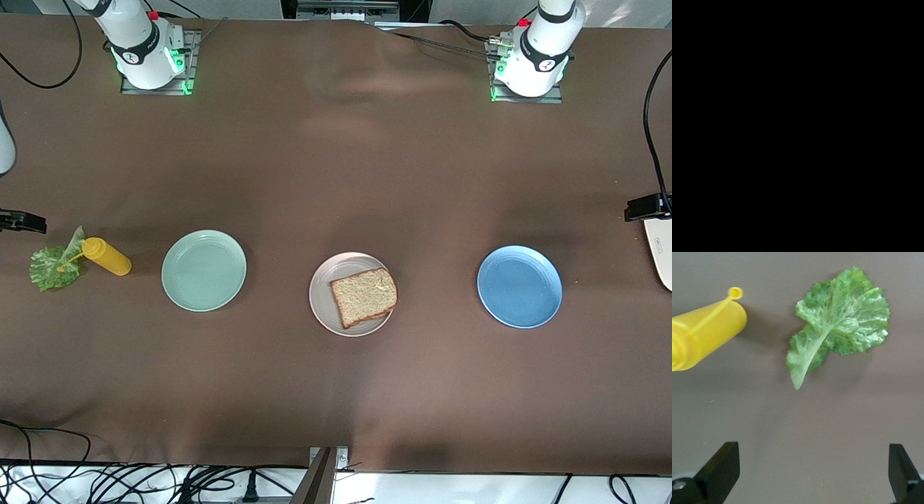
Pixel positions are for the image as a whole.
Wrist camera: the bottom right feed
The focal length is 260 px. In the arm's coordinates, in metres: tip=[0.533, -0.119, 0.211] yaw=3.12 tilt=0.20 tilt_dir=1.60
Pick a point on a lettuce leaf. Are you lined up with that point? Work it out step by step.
Lettuce leaf: pixel (838, 323)
Where the gripper would land: (822, 353)
Gap right in the picture ~ 0.022 m
Gap up in the picture ~ 0.044 m
Picture right, in the arm's axes = (cos(yaw), sin(yaw)) = (cos(3.12), sin(3.12)) = (-1.000, 0.022)
Picture up, in the arm's axes = (-sin(yaw), cos(yaw)) = (-0.022, -1.000)
Move = gap right * picture right + gap up * picture up = 0.022 * (-1.000, 0.022) + 0.044 * (-0.022, -1.000) = (-0.023, -0.044) m
Goal = tip + move = (0.533, -0.119) + (-0.023, -0.044) = (0.510, -0.163) m
Distance to move = sqrt((-0.023)**2 + (-0.044)**2) = 0.050 m
Lined up (within 0.02 m)? 0.050 >= 0.02, so no
